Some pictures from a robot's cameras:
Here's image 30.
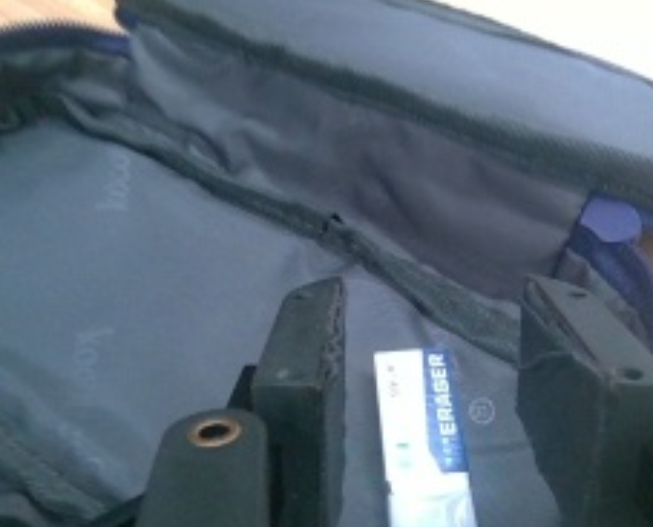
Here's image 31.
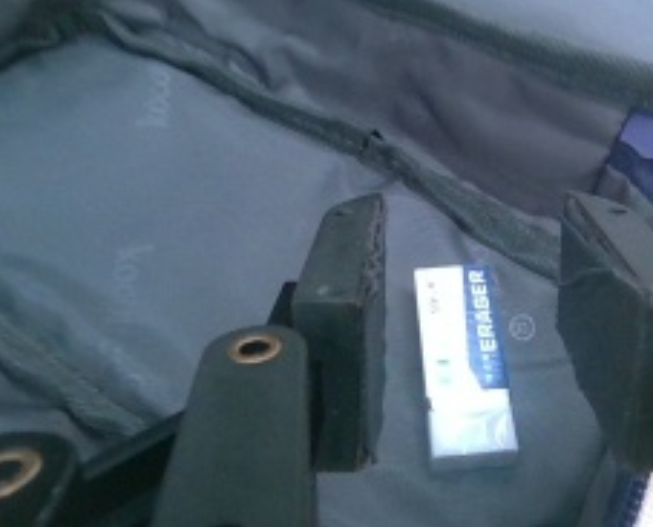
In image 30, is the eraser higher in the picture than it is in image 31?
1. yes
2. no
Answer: 2
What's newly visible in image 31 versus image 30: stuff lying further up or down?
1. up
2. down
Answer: 2
